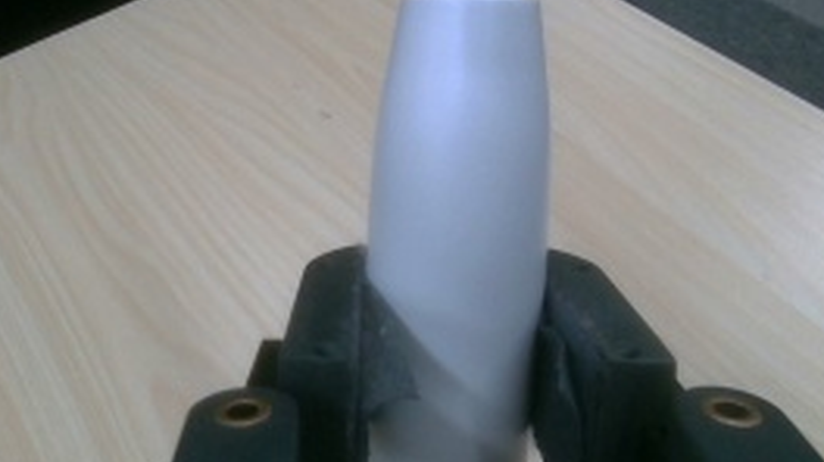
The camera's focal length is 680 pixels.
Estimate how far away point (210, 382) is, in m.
0.286
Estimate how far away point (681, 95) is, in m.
0.371
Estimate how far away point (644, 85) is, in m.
0.377
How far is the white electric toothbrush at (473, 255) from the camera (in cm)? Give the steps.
True size ≈ 2.3 cm
Edges: (369, 254), (543, 257)
Size in pixels = √((543 − 369)² + (257 − 254)²) = 174 px
Depth = focal length × true size / size in pixels = 680 × 2.3 / 174 = 9.0 cm
